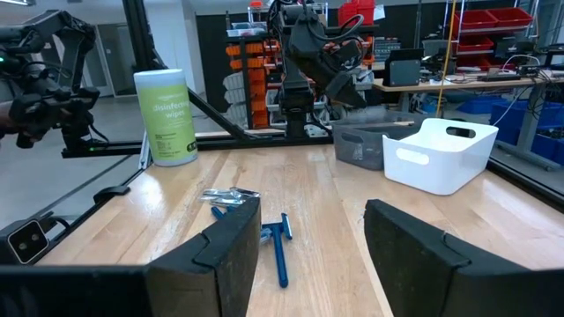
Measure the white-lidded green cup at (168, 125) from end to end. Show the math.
Physical span ~ 21.0 cm
Edge pixels: (157, 70), (176, 165)
Span in the image = sqrt((176 - 157)**2 + (165 - 70)**2) = 97 px
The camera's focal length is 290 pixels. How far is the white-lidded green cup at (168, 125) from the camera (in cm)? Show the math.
Depth = focal length * physical span / span in the image = 290 * 21.0 / 97 = 62.8 cm
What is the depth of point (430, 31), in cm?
397.0
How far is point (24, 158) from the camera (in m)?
3.290
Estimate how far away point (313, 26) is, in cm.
51.6
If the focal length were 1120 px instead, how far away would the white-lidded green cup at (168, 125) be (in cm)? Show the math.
Depth = focal length * physical span / span in the image = 1120 * 21.0 / 97 = 242.5 cm
